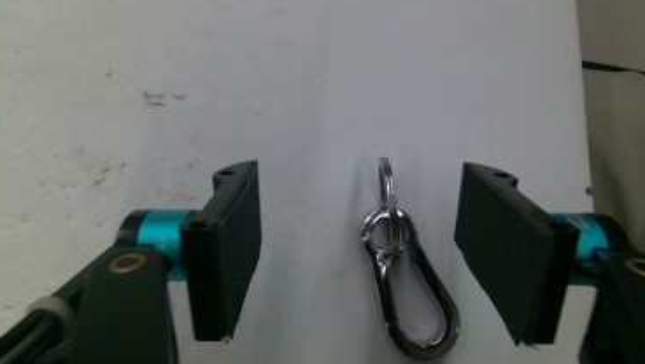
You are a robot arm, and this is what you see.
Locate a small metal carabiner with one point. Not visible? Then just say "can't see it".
[411, 291]
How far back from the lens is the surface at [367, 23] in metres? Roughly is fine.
0.15
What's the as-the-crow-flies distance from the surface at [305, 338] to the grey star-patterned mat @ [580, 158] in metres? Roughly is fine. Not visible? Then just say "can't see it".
can't see it
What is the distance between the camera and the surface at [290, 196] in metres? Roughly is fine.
0.13
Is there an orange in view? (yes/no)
No.
